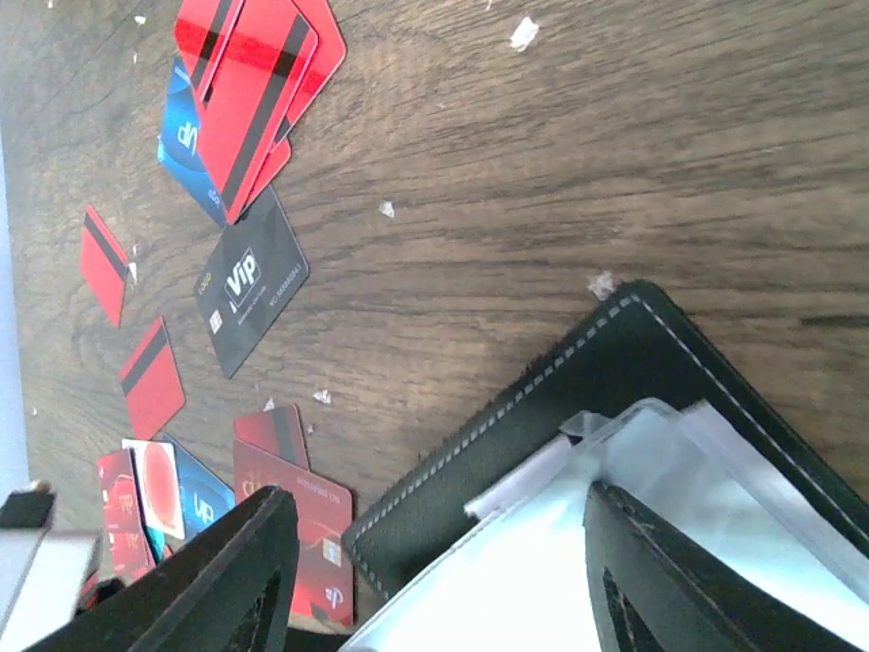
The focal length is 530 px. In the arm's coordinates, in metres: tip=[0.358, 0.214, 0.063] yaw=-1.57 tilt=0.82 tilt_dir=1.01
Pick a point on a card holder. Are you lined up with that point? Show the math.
Card holder: at (634, 349)
Going straight down, the gripper lands at: (548, 470)
Gap right in the picture ≈ 0.017 m
Gap up in the picture ≈ 0.028 m
Picture right, in the arm's axes = (cos(yaw), sin(yaw)) = (cos(-1.57), sin(-1.57)) = (0.001, -1.000)
Picture up, in the arm's axes = (-sin(yaw), cos(yaw)) = (1.000, 0.001)
Move = gap right * picture right + gap up * picture up = 0.017 * (0.001, -1.000) + 0.028 * (1.000, 0.001) = (0.028, -0.017) m
Target = tip + move = (0.358, 0.214) + (0.028, -0.017) = (0.386, 0.197) m
Distance to move = sqrt(0.028^2 + (-0.017)^2) = 0.033 m
Lined up (within 0.02 m)? 0.033 >= 0.02, so no
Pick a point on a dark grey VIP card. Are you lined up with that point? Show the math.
Dark grey VIP card: at (254, 270)
Going straight down, the gripper lands at: (548, 470)
Gap right in the picture ≈ -0.145 m
Gap up in the picture ≈ 0.052 m
Picture right, in the arm's axes = (cos(yaw), sin(yaw)) = (cos(-1.57), sin(-1.57)) = (0.001, -1.000)
Picture up, in the arm's axes = (-sin(yaw), cos(yaw)) = (1.000, 0.001)
Move = gap right * picture right + gap up * picture up = -0.145 * (0.001, -1.000) + 0.052 * (1.000, 0.001) = (0.052, 0.145) m
Target = tip + move = (0.358, 0.214) + (0.052, 0.145) = (0.410, 0.359) m
Distance to move = sqrt(0.052^2 + 0.145^2) = 0.154 m
Lined up (within 0.02 m)? 0.154 >= 0.02, so no
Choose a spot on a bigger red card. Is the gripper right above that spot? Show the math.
Bigger red card: at (273, 41)
Going straight down, the gripper lands at: (548, 470)
Gap right in the picture ≈ -0.123 m
Gap up in the picture ≈ 0.139 m
Picture right, in the arm's axes = (cos(yaw), sin(yaw)) = (cos(-1.57), sin(-1.57)) = (0.001, -1.000)
Picture up, in the arm's axes = (-sin(yaw), cos(yaw)) = (1.000, 0.001)
Move = gap right * picture right + gap up * picture up = -0.123 * (0.001, -1.000) + 0.139 * (1.000, 0.001) = (0.139, 0.123) m
Target = tip + move = (0.358, 0.214) + (0.139, 0.123) = (0.497, 0.337) m
Distance to move = sqrt(0.139^2 + 0.123^2) = 0.186 m
Lined up (within 0.02 m)? 0.186 >= 0.02, so no
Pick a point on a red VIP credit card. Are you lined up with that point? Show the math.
Red VIP credit card: at (122, 512)
Going straight down, the gripper lands at: (548, 470)
Gap right in the picture ≈ -0.330 m
Gap up in the picture ≈ -0.104 m
Picture right, in the arm's axes = (cos(yaw), sin(yaw)) = (cos(-1.57), sin(-1.57)) = (0.001, -1.000)
Picture up, in the arm's axes = (-sin(yaw), cos(yaw)) = (1.000, 0.001)
Move = gap right * picture right + gap up * picture up = -0.330 * (0.001, -1.000) + (-0.104) * (1.000, 0.001) = (-0.104, 0.330) m
Target = tip + move = (0.358, 0.214) + (-0.104, 0.330) = (0.254, 0.544) m
Distance to move = sqrt((-0.104)^2 + 0.330^2) = 0.346 m
Lined up (within 0.02 m)? 0.346 >= 0.02, so no
